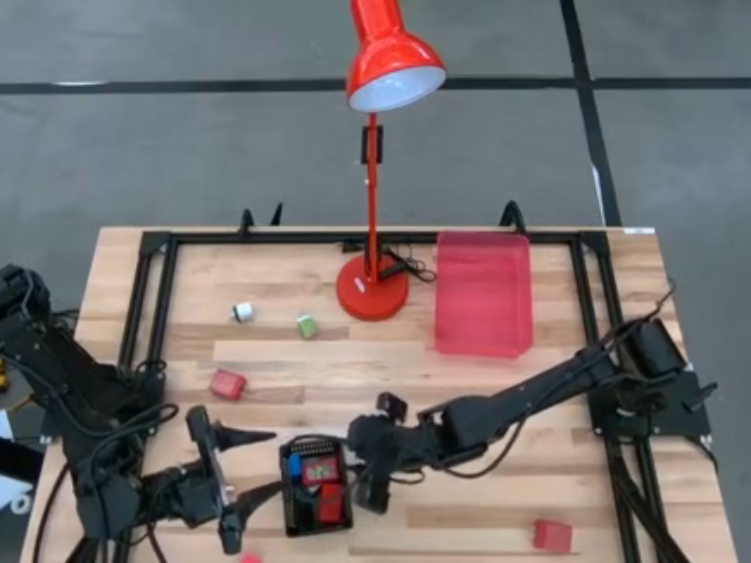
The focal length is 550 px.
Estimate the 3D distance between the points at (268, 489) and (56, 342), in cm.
38.0
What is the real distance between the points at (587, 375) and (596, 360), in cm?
2.1
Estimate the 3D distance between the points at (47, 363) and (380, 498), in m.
0.477
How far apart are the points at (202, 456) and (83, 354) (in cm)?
30.1
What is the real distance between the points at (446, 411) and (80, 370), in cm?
55.5
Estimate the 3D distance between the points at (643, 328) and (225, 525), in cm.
56.0
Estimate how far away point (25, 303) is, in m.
0.672
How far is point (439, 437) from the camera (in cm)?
73.0
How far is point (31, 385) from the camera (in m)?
0.646
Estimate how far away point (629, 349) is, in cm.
68.9
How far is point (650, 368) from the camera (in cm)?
66.5
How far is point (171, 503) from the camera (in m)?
0.637
